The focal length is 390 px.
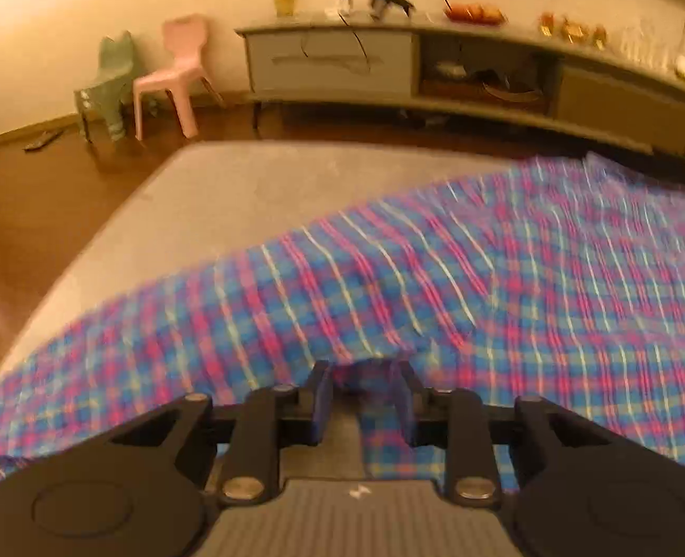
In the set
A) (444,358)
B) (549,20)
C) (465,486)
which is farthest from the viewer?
(549,20)

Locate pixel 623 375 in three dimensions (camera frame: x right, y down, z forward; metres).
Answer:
(0.170, 0.058, 0.190)

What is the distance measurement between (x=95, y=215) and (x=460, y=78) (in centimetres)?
149.4

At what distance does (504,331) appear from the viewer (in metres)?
0.224

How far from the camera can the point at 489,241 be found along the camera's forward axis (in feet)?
0.895

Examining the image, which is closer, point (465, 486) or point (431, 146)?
point (465, 486)

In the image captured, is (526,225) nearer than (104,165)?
Yes

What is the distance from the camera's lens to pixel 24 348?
0.795 ft

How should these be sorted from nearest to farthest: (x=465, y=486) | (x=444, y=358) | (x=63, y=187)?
(x=465, y=486), (x=444, y=358), (x=63, y=187)

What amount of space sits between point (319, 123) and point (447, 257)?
4.782ft

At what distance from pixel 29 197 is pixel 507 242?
88.42 inches

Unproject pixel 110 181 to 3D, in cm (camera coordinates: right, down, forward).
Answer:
(-105.4, -44.7, 153.9)

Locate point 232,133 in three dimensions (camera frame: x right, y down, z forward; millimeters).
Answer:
(-480, -631, 1598)

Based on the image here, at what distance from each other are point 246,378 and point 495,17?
150.2 cm

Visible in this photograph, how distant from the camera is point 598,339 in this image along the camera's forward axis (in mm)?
215

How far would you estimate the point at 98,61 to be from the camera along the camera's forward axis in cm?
176.7

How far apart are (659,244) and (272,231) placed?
342mm

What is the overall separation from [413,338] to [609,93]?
132.4 cm

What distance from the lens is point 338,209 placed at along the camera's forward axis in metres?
0.331

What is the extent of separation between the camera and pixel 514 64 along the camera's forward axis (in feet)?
4.076

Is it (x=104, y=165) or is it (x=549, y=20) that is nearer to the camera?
(x=549, y=20)

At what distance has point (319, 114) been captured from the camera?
1.623 m

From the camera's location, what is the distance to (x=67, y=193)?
1.526 metres
